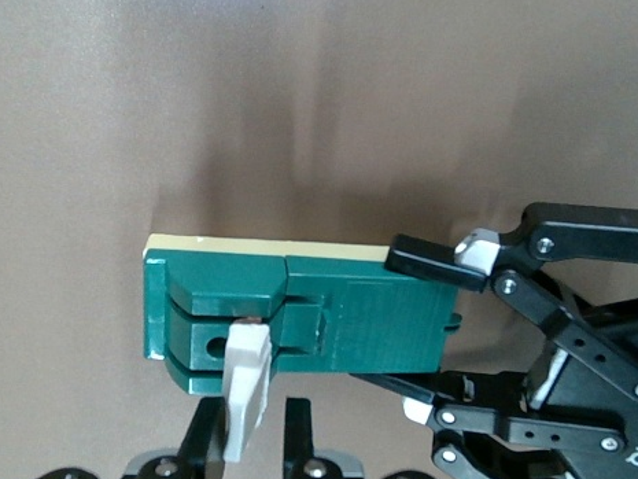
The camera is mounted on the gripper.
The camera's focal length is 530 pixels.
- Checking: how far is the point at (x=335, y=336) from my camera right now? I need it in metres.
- ~0.201 m.
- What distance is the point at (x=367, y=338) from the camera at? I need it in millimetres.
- ~204 mm.
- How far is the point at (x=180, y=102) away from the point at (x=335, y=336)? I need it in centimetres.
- ~10.4 cm.
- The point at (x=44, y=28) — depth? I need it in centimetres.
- ~17.4 cm.
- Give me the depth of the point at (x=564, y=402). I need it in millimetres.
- ~200 mm.
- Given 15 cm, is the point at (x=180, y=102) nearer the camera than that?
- No.
